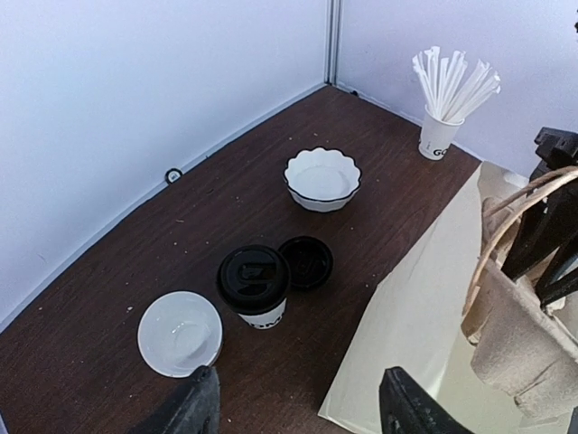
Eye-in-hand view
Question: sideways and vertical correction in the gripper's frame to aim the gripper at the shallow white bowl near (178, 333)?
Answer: left 172 mm, down 213 mm

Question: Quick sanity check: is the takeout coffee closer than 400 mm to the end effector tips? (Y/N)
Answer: Y

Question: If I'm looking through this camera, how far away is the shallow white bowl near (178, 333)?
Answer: 392 mm

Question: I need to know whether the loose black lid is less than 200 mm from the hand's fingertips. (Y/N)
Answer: N

